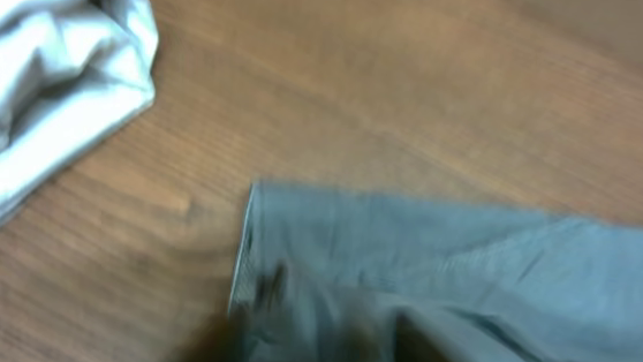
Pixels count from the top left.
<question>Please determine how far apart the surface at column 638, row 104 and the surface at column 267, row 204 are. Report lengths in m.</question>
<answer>0.279 m</answer>
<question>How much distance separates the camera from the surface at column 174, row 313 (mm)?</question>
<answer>165 mm</answer>
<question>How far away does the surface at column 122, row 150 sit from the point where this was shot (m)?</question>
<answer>0.190 m</answer>
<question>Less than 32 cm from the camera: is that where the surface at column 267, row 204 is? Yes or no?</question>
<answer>yes</answer>
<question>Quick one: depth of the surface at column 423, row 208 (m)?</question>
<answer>0.205 m</answer>
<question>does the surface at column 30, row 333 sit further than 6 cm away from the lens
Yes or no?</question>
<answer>yes</answer>
